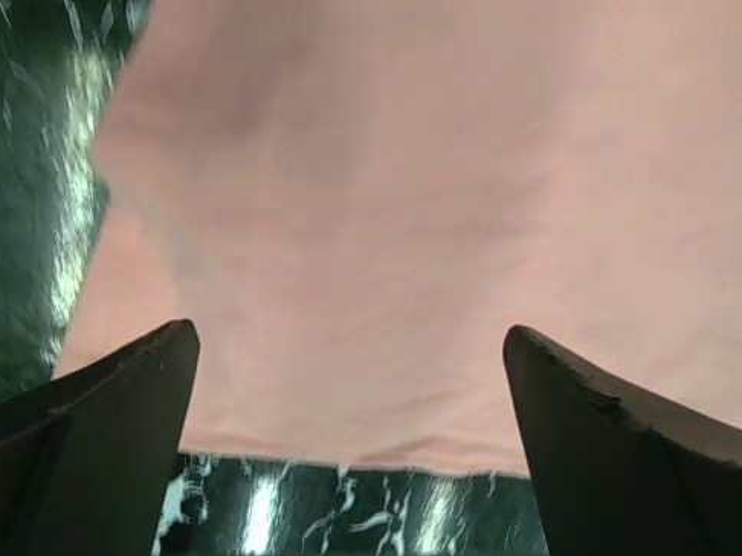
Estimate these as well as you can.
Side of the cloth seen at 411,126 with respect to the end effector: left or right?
right
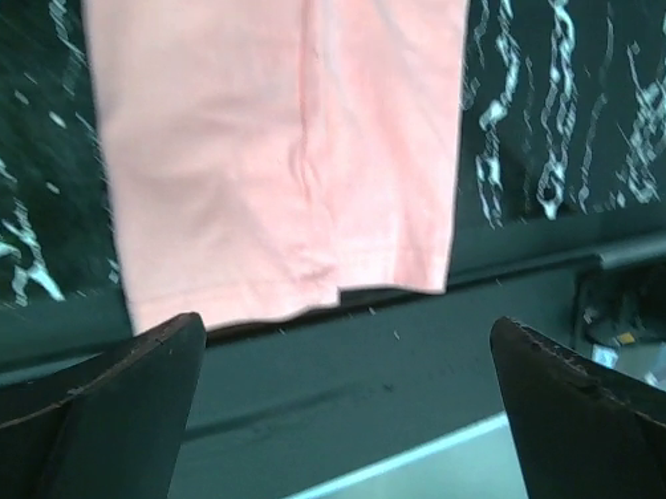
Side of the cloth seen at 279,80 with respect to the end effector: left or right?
left
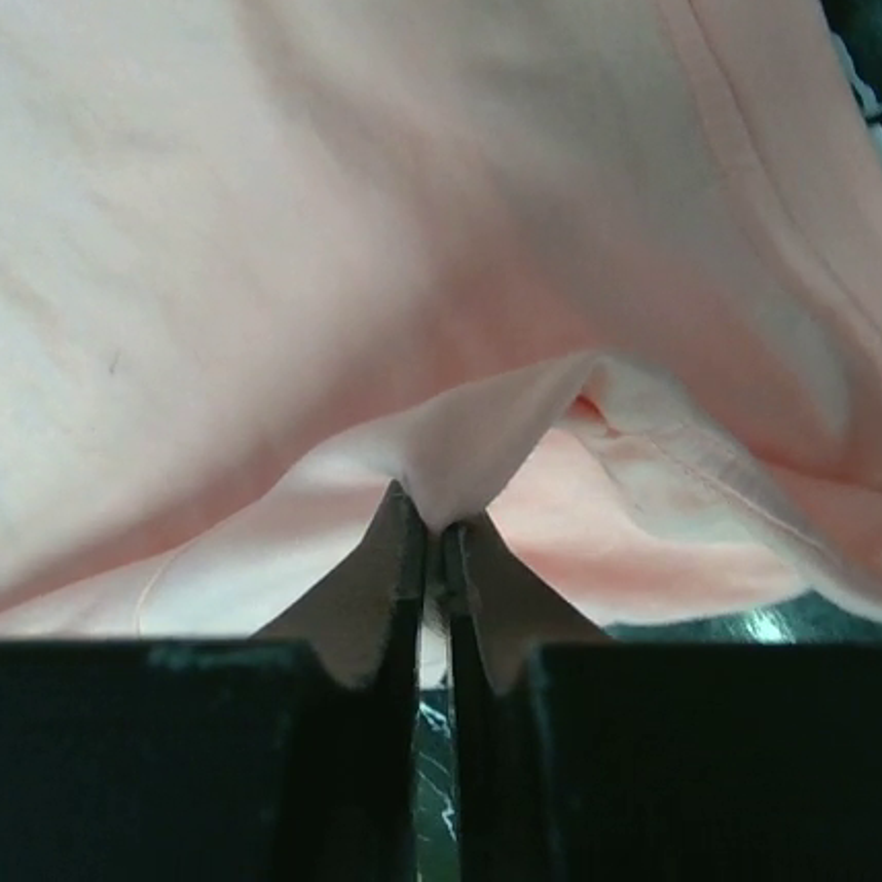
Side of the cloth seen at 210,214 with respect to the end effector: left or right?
left
